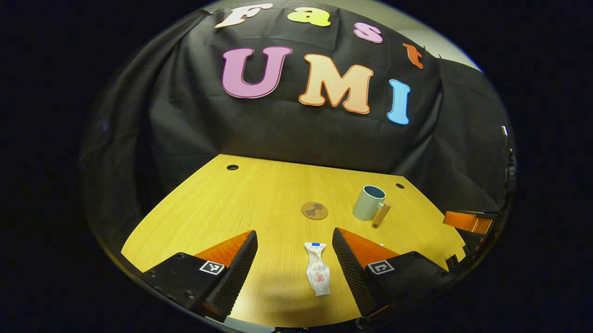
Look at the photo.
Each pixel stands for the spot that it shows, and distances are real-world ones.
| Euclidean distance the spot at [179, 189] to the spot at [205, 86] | 523 millimetres |
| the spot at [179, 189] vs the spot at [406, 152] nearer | the spot at [179, 189] |
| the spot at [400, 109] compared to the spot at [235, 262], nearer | the spot at [235, 262] |
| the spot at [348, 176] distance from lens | 703 millimetres |
